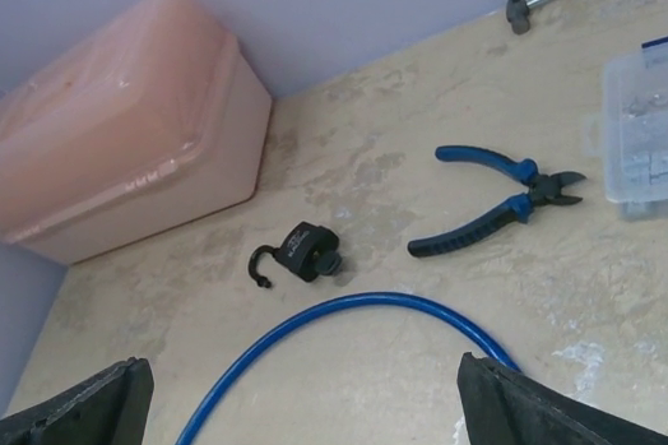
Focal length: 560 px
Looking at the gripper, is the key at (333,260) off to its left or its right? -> Right
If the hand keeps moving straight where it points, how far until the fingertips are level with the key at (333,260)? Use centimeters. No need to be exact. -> 31 cm
